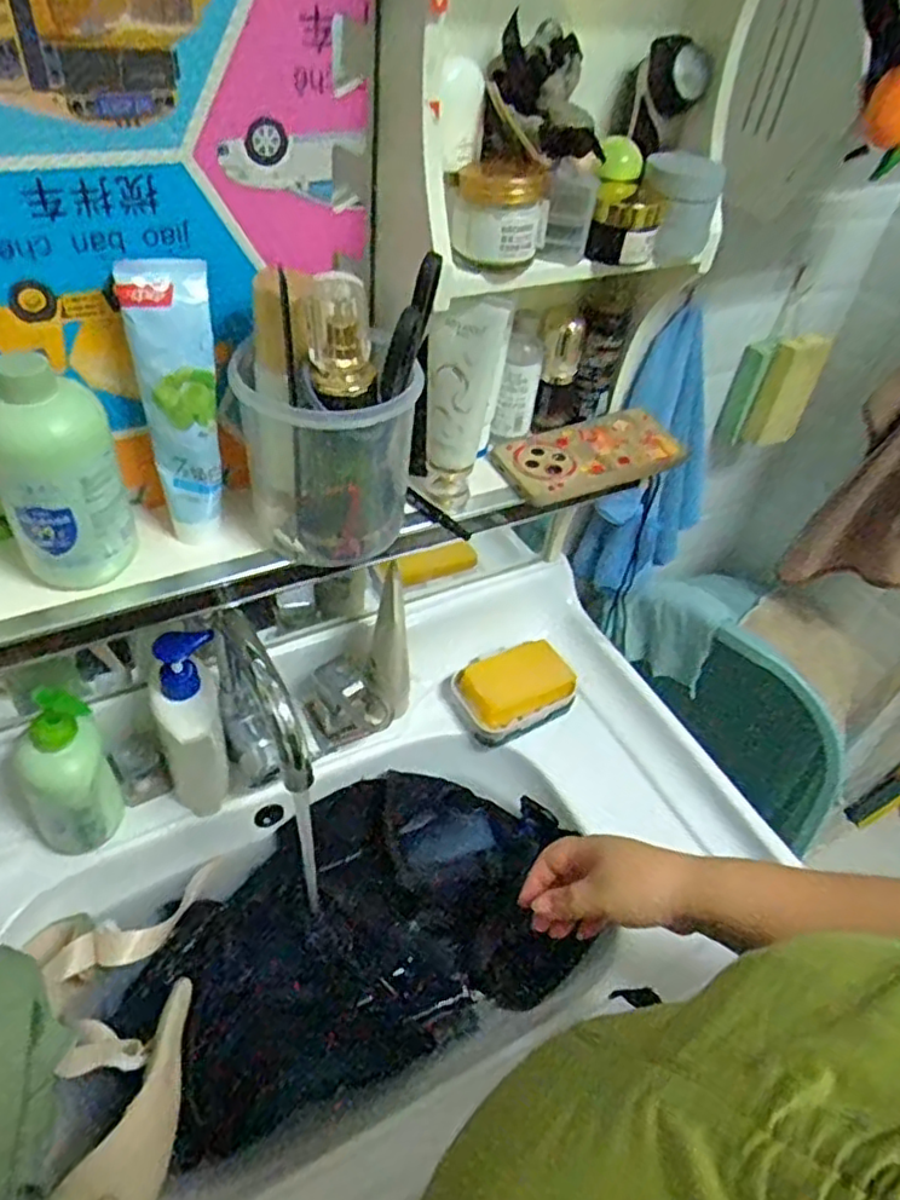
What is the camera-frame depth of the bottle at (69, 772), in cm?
59.9
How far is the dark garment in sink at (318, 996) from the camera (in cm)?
68.6
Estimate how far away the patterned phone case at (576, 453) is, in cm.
65.2
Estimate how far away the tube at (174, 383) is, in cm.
48.2
